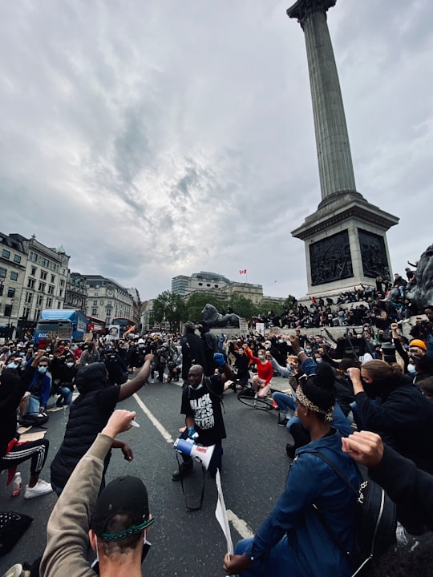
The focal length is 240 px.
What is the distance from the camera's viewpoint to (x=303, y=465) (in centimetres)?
150

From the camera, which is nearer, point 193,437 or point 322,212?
point 193,437

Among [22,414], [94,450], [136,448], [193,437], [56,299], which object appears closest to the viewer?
[94,450]

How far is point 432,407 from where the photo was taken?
220 cm

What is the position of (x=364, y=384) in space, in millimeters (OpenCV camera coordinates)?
(1830, 1185, 3016)

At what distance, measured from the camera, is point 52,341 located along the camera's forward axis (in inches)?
501

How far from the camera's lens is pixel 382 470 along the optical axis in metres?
1.16

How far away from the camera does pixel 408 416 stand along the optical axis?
7.18ft

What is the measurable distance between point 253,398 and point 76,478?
6.38 metres

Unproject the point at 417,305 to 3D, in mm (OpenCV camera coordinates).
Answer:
(9595, 824, 11648)

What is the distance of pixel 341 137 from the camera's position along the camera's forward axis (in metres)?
21.7

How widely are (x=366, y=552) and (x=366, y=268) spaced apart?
63.7 feet

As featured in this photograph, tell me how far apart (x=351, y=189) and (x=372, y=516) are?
2369 centimetres

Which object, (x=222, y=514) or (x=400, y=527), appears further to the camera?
(x=400, y=527)

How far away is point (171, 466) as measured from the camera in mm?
3963

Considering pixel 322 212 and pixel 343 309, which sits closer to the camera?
pixel 343 309

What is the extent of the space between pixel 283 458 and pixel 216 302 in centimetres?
6200

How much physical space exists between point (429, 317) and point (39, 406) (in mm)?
11763

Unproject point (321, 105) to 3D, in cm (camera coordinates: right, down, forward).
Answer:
(986, -1727, 2298)

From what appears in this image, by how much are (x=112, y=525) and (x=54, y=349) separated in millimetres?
11585

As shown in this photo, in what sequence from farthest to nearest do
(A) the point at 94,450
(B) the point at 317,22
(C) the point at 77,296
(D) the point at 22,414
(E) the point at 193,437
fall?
(C) the point at 77,296, (B) the point at 317,22, (D) the point at 22,414, (E) the point at 193,437, (A) the point at 94,450

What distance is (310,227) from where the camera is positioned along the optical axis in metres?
20.4

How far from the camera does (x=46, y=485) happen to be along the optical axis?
11.4 feet
